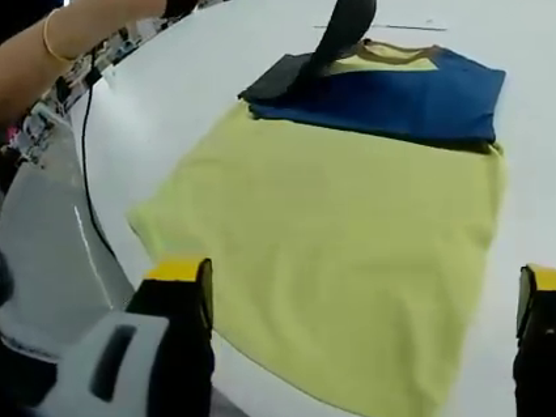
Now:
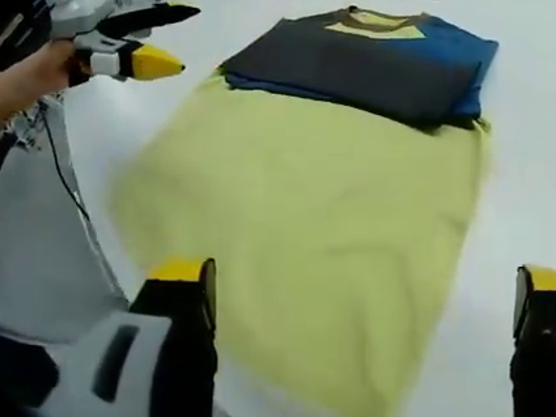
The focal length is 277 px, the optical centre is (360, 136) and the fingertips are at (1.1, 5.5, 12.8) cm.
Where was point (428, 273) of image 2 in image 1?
[455, 285]
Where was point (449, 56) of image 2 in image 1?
[461, 86]
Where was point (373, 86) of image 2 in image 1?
[394, 116]
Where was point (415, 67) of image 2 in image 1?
[430, 97]
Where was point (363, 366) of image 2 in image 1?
[406, 372]
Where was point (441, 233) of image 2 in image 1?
[465, 248]
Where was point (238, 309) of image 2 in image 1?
[277, 322]
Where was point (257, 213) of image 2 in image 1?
[291, 234]
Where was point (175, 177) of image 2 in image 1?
[204, 200]
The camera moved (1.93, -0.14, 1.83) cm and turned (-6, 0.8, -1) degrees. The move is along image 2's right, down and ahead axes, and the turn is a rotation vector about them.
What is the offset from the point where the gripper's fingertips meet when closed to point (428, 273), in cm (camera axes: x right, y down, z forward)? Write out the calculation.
Match in image 1: (455, 285)
Lens distortion: too large to triangulate
Depth by eye ≈ 14.9 cm
Right of the camera ≈ 4.1 cm
Down from the camera ≈ 8.3 cm
From the fingertips = (right, down, depth) − fingertips = (4.1, 8.3, 14.9) − (1.1, 5.5, 12.8) = (3.0, 2.8, 2.1) cm
Would closing now pinch that exact spot? no
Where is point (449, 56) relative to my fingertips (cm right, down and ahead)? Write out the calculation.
Match in image 1: (461, 86)
Lens distortion: too large to triangulate
Depth by eye ≈ 28.0 cm
Right of the camera ≈ 9.6 cm
Down from the camera ≈ -8.6 cm
From the fingertips = (right, down, depth) − fingertips = (9.6, -8.6, 28.0) − (1.1, 5.5, 12.8) = (8.5, -14.1, 15.2) cm
Would closing now pinch that exact spot? no
